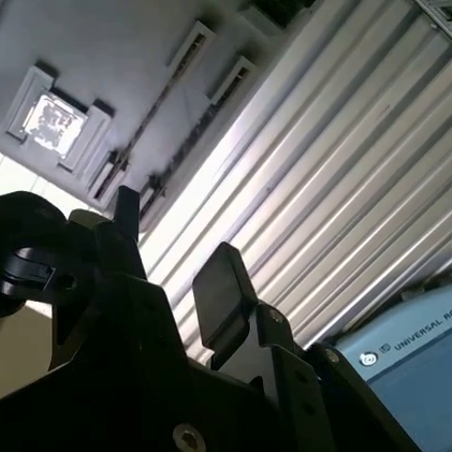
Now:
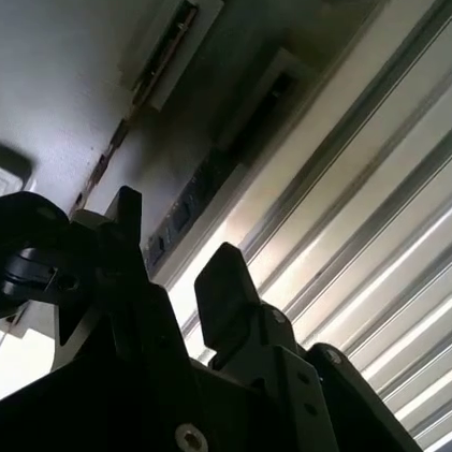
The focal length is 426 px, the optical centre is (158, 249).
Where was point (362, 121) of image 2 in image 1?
[287, 96]
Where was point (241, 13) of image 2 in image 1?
[224, 38]
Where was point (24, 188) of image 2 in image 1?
[108, 124]
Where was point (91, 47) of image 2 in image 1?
[151, 52]
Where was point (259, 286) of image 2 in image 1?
[233, 190]
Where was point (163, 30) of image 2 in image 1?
[188, 46]
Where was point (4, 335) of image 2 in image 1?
hidden
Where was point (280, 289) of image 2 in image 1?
[245, 193]
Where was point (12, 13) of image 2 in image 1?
[114, 34]
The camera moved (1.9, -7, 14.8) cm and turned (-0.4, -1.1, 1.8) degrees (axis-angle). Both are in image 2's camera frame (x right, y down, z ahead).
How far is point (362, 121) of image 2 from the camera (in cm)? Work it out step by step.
Same point in image 1: (287, 96)
Lens distortion: small
Without the rotation = (287, 96) rotated by (0.4, 1.1, -1.8) degrees = (291, 88)
Disparity in x = 291 - 362 = -71 px
Pixels from centre = 291 - 158 = 133 px
Depth = (focal length × move right - pixels from centre × move ahead) / disparity = (426 × 1.9 - 133 × 14.8) / (-71) = (809.4 - 1968.4) / (-71) = -1159 / (-71) = 16.3 cm
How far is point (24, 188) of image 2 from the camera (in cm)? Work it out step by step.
Same point in image 1: (108, 124)
Lens distortion: small
Without the rotation = (108, 124) rotated by (0.4, 1.1, -1.8) degrees = (112, 123)
Disparity in x = 112 - 24 = 88 px
Pixels from centre = 112 - 158 = -46 px
Depth = (focal length × move right - pixels from centre × move ahead) / disparity = (426 × 1.9 - (-46) × 14.8) / 88 = (809.4 - (-680.8)) / 88 = 1490.2 / 88 = 16.9 cm
